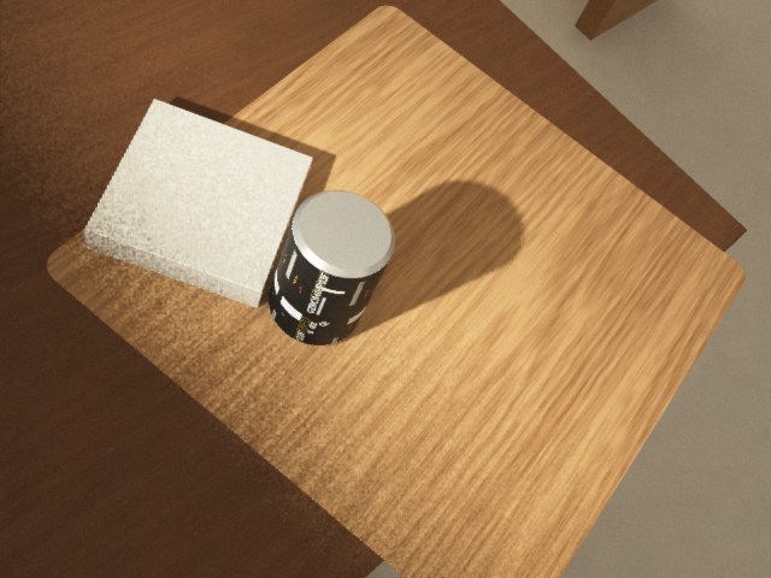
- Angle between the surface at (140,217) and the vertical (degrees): 90 degrees
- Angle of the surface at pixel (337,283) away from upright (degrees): 0 degrees
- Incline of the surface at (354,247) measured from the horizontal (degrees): 0 degrees
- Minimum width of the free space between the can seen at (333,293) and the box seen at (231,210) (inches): 0.2 in
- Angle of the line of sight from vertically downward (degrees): 35 degrees
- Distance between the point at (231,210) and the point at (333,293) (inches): 5.3 in
